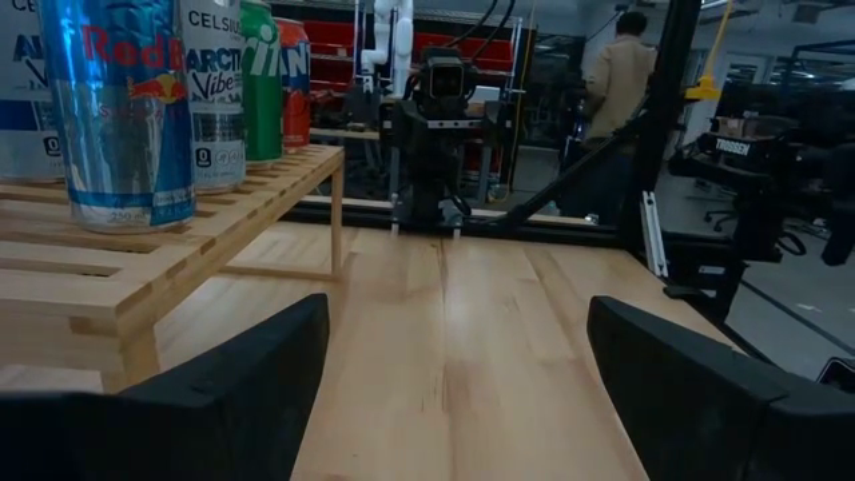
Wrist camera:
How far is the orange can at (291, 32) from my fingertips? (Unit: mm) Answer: approximately 385 millimetres
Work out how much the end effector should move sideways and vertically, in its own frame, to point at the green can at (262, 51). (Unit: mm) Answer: 137 millimetres to the left / 82 millimetres up
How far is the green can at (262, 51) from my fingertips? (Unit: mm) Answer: approximately 301 millimetres
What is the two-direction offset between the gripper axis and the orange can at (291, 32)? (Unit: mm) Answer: 139 millimetres to the left / 104 millimetres up
